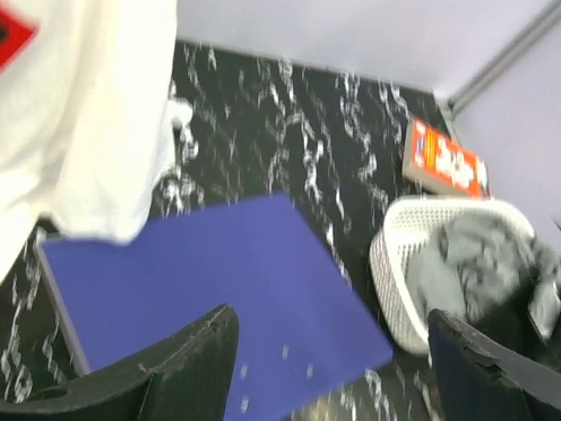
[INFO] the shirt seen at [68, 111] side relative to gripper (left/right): Left.
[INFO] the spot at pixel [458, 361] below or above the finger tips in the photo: Below.
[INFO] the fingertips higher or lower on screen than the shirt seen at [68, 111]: Lower.
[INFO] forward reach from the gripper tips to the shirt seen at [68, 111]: 21 centimetres.
